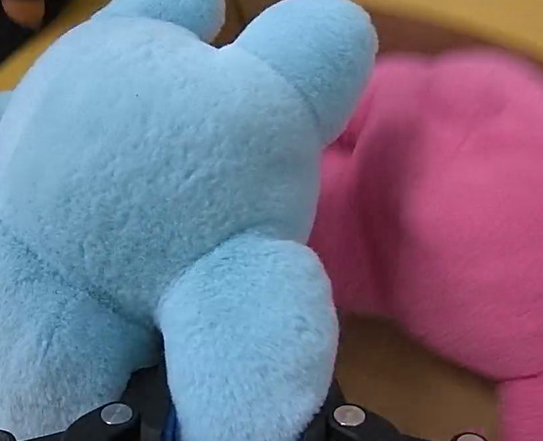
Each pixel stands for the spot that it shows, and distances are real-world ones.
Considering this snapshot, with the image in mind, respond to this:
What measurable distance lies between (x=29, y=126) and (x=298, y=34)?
0.066 m

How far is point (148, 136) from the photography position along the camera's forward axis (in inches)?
3.00

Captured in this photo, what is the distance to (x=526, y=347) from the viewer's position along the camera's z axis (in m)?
0.134

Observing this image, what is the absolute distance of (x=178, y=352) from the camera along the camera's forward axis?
0.072 metres

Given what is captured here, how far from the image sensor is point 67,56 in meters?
0.081

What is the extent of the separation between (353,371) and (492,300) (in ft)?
0.286

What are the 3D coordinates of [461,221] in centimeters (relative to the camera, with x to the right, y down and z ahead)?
(6.8, 0.0, 13.5)

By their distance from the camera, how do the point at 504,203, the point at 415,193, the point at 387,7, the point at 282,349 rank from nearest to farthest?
the point at 282,349
the point at 504,203
the point at 415,193
the point at 387,7

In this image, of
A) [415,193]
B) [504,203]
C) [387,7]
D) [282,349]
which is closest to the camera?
[282,349]

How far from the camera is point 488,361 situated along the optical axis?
0.488 feet

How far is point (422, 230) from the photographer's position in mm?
145

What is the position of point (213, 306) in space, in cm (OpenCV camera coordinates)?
(-1.1, 1.6, 7.3)

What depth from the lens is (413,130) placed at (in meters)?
0.155

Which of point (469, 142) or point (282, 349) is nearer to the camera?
point (282, 349)

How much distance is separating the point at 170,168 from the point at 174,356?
0.036m

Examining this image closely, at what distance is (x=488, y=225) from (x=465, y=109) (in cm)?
4.6

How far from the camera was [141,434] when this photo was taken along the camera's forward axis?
65mm

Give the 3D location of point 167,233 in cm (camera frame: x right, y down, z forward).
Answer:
(-2.0, 0.2, 7.8)

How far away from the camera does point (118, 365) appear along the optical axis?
0.080 meters

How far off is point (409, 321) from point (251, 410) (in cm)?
11.9

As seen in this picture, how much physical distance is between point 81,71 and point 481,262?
139 millimetres

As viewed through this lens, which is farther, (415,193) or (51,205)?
(415,193)

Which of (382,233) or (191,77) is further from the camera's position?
(382,233)
